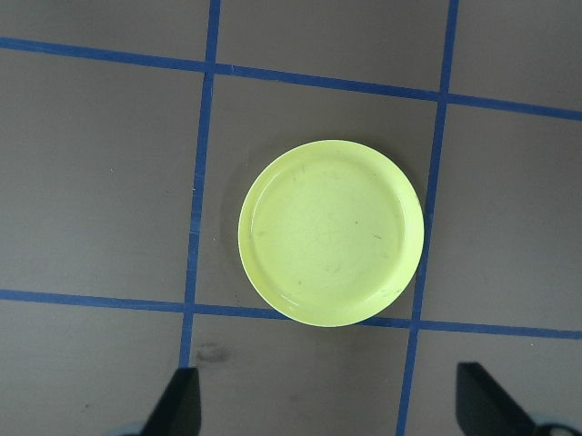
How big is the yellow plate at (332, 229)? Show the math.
Physical span: about 18.6 cm
Edges: (331, 140), (331, 325)
Apparent span = 325 - 140 = 185 px
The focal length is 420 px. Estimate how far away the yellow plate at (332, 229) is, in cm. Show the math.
Depth = focal length * physical span / apparent span = 420 * 18.6 / 185 = 42.2 cm
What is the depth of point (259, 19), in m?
0.40
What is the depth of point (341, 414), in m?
0.45
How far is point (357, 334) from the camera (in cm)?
44.5
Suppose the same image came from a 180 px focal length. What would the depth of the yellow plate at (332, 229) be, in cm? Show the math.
Depth = focal length * physical span / apparent span = 180 * 18.6 / 185 = 18.1 cm
